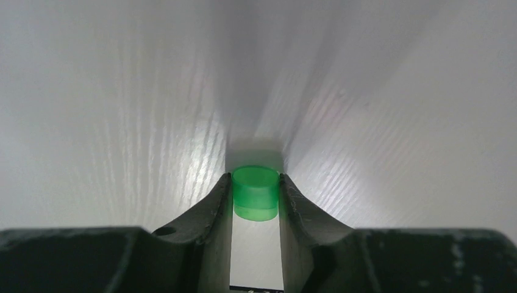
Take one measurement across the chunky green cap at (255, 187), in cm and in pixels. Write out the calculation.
Actual span ≈ 3.0 cm
Edge pixels: (255, 165), (255, 221)
Span in pixels = 221 - 165 = 56 px
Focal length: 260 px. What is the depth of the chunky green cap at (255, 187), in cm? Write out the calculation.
Distance from the camera = focal length × actual span / span in pixels = 260 × 3.0 / 56 = 13.9 cm
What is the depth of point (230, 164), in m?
0.147
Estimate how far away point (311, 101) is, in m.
0.119
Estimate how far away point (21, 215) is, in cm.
18.0
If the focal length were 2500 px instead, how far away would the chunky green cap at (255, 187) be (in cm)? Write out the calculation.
Distance from the camera = focal length × actual span / span in pixels = 2500 × 3.0 / 56 = 133.9 cm
